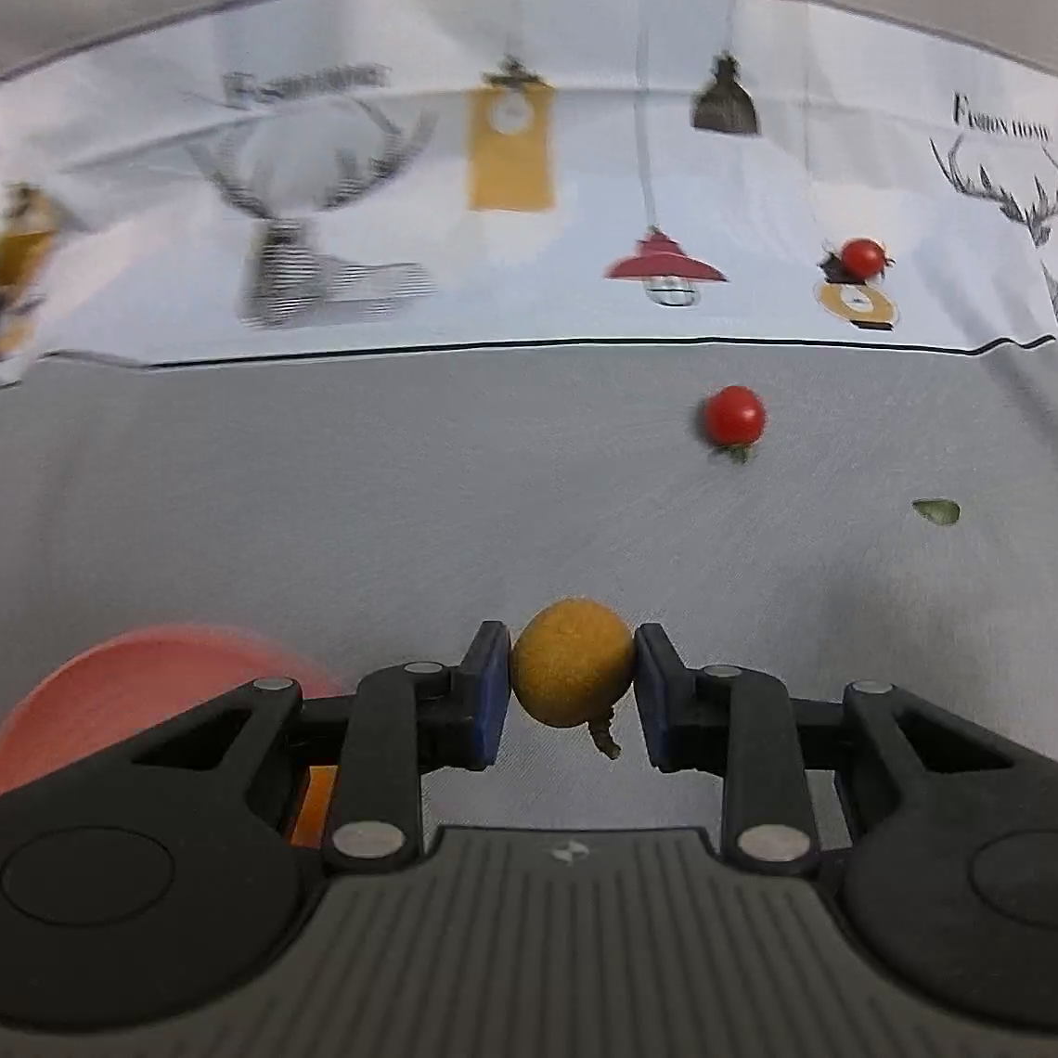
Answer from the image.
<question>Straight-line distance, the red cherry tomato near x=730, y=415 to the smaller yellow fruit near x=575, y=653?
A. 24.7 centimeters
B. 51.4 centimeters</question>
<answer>A</answer>
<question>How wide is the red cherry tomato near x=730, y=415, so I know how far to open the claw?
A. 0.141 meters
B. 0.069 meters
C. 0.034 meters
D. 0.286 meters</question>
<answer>C</answer>
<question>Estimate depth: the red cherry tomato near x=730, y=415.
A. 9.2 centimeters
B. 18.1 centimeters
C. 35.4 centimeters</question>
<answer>C</answer>
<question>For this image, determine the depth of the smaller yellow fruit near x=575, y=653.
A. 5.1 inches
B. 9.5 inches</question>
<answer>A</answer>
